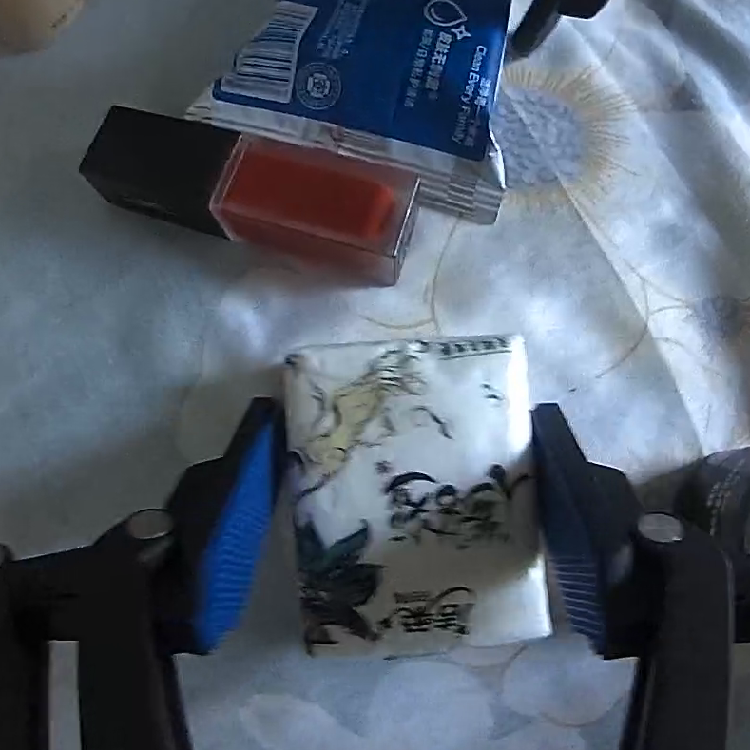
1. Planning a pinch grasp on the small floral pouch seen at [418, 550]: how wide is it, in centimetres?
4.5cm
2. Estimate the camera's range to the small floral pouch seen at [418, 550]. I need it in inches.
4.0in
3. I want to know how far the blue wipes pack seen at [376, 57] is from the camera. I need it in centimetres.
14.9cm
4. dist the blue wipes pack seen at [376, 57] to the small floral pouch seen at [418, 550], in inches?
4.8in
